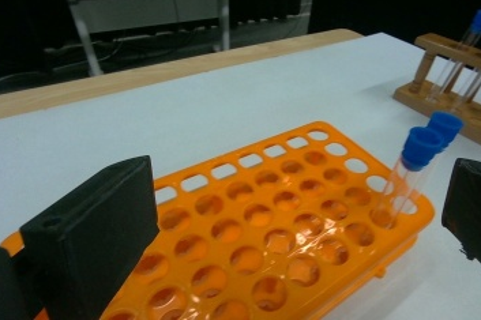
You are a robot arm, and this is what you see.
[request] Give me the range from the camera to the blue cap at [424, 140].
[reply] Maybe 5.9 inches.
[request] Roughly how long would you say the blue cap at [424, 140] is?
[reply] It comes to about 0.9 inches.
